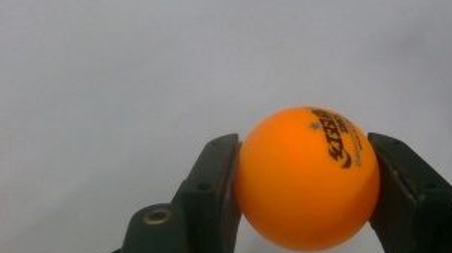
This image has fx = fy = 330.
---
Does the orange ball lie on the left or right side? right
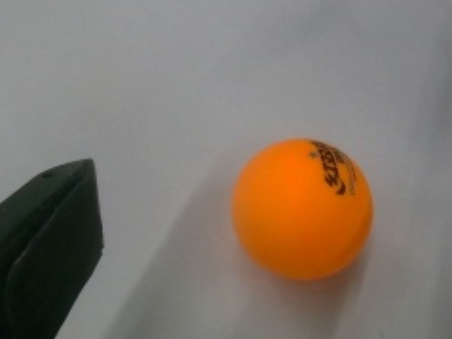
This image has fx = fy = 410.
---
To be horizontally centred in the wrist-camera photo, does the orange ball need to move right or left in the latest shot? left
